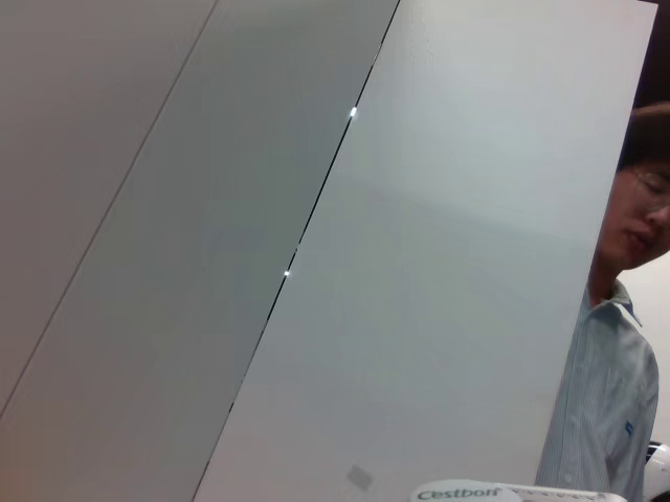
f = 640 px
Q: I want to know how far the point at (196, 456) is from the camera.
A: Looks like 82 cm.
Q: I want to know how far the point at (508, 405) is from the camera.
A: Looks like 83 cm.
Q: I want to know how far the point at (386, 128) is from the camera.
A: Looks like 100 cm.
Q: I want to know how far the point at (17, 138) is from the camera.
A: Looks like 45 cm.
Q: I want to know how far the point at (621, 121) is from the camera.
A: Looks like 95 cm.
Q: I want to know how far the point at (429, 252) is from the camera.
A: Looks like 92 cm.
